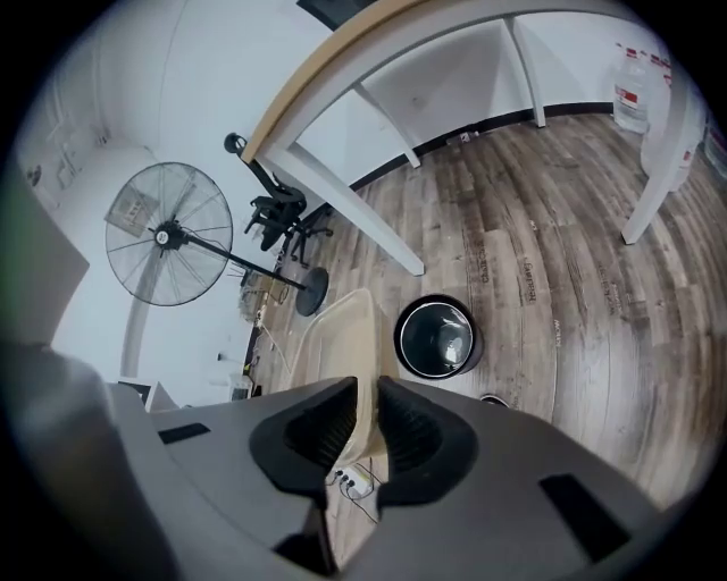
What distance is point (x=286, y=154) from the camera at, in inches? It's roughly 12.3in from the lens.
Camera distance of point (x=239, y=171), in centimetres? Maybe 145.9cm.
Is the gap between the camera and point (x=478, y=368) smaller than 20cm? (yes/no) no
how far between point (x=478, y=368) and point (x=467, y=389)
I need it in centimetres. Looks like 9.1cm.
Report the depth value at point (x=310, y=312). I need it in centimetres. I'd say 137.9cm.
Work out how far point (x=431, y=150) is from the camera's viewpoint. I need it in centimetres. Close to 113.1cm.
